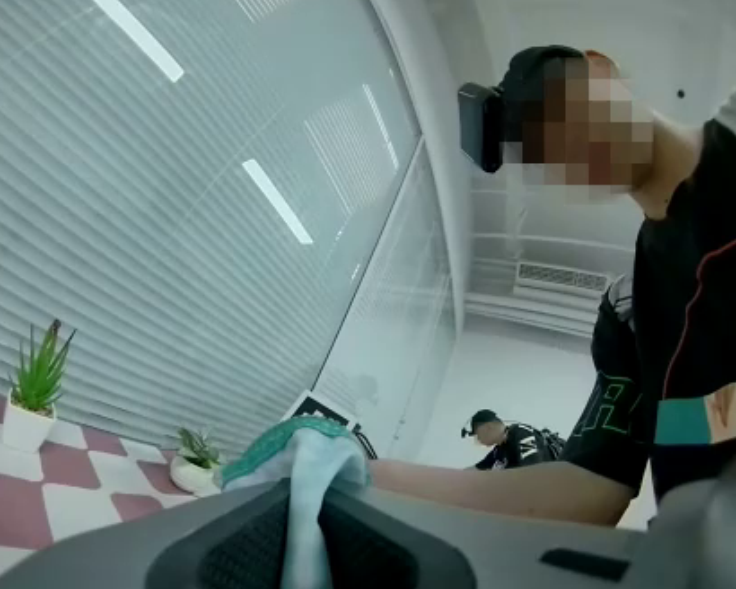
So is point (525, 406) further from the camera than 170cm, would you say? Answer yes or no.
Yes.
what depth is point (214, 173) at
I need it in cm.
42.5cm.
How far does the camera sit from point (135, 503)? I need it in cm.
15.5cm.
